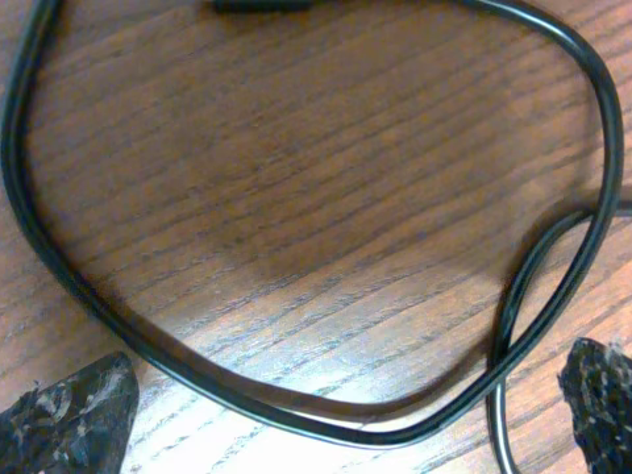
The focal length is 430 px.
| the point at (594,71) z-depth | 0.10 m |
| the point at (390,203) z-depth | 0.11 m |
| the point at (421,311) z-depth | 0.11 m |
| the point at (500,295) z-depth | 0.11 m |
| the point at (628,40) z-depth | 0.11 m |
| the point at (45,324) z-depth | 0.10 m |
